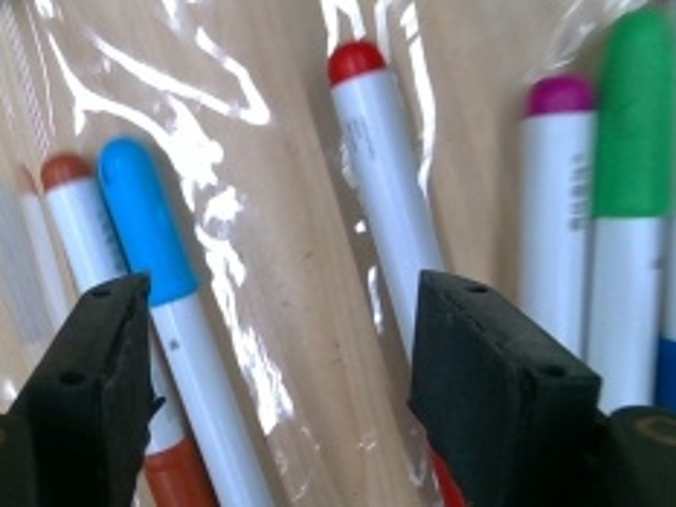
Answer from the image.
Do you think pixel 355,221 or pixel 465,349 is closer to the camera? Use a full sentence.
Of pixel 355,221 and pixel 465,349, the one in front from the camera's view is pixel 465,349.

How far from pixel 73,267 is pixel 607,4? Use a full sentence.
The vector from pixel 607,4 to pixel 73,267 has a length of 15.4 centimetres.

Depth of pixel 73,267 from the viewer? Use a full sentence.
The distance between the lens and pixel 73,267 is 17.0 centimetres.

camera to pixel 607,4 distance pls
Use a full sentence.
From the lens, pixel 607,4 is about 17.0 centimetres away.

